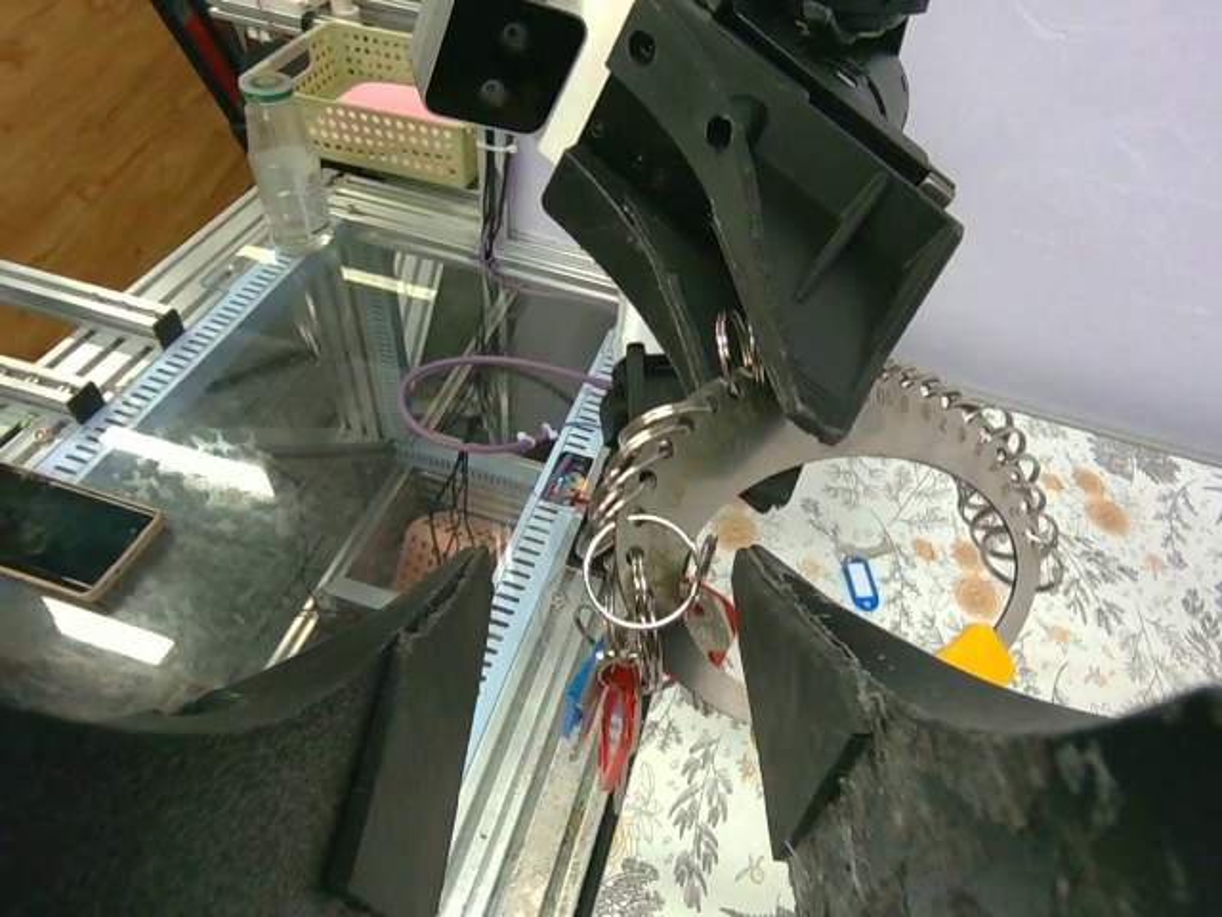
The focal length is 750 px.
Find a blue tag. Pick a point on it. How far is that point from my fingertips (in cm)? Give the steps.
Where the fingertips would meet: pixel (614, 560), depth ≈ 14.9 cm
Blue tag: pixel (863, 591), depth ≈ 59.1 cm
Ahead = object depth − fingertip depth = 59.1 − 14.9 = 44.2 cm
Right of the fingertips ≈ 19.6 cm
Down from the fingertips ≈ 8.0 cm
Total distance = √(ahead² + right² + down²) = √(44.2² + 19.6² + 8.0²) = 49.0 cm
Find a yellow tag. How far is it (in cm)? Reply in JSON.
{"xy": [978, 650], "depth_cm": 18.2}
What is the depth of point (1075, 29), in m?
0.57
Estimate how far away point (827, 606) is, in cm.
10.8
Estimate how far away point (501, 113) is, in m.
0.23
